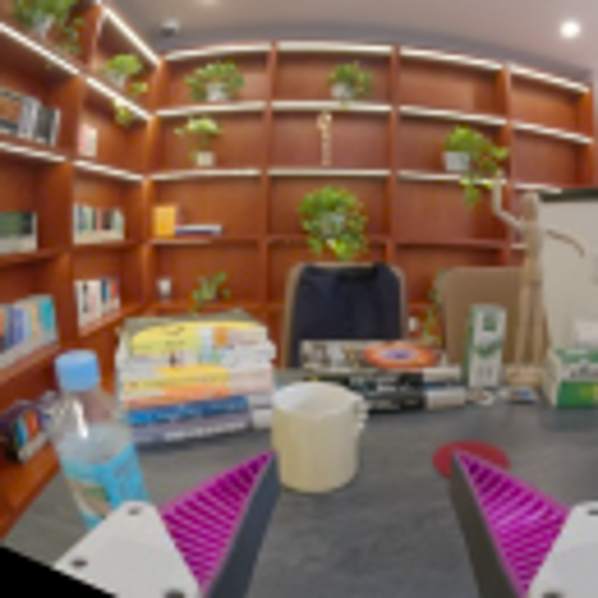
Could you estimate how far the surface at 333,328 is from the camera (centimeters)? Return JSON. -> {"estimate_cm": 117.9}
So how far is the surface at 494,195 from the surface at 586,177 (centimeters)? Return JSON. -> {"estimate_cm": 265.4}
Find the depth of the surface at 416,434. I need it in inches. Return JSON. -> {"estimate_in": 18.5}
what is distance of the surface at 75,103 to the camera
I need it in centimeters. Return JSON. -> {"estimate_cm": 154.3}
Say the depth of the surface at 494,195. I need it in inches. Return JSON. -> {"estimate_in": 21.9}
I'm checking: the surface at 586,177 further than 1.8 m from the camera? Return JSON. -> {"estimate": true}
